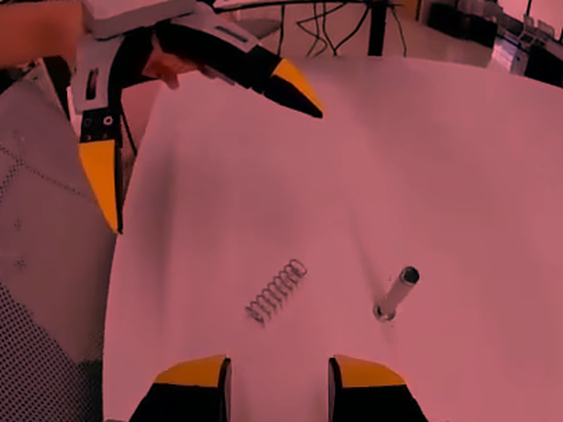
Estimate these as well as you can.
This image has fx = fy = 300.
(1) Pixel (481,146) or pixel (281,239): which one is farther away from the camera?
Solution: Pixel (481,146)
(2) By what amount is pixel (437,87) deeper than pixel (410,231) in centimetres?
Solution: ~20.6 centimetres
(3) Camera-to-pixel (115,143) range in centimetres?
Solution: ~12.7 centimetres
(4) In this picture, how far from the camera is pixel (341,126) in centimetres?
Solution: ~34.8 centimetres
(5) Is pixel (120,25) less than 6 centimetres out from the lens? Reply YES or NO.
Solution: NO
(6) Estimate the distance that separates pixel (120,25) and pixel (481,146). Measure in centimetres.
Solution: ~41.6 centimetres
